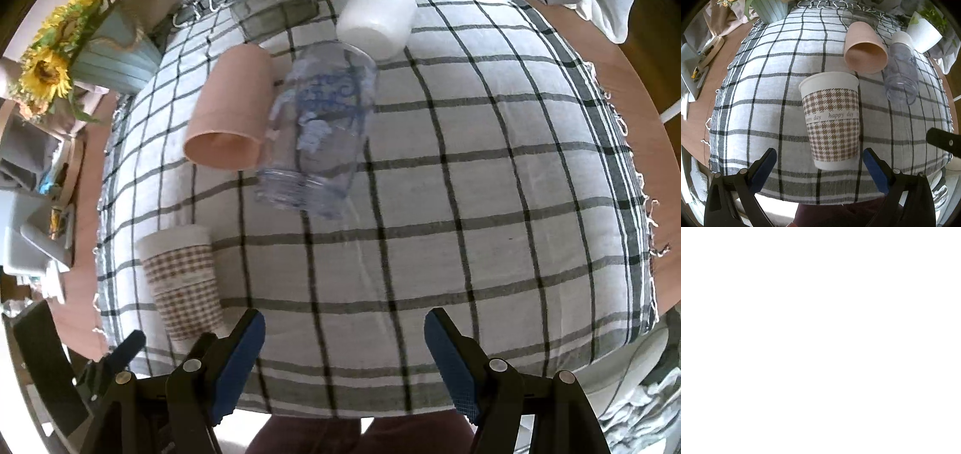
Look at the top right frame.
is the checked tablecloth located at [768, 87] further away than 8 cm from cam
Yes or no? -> Yes
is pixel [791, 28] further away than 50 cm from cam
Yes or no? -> No
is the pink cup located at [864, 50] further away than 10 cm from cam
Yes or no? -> Yes
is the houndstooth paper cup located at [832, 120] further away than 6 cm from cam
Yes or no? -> Yes
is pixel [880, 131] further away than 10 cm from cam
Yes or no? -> Yes
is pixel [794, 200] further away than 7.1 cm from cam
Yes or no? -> Yes
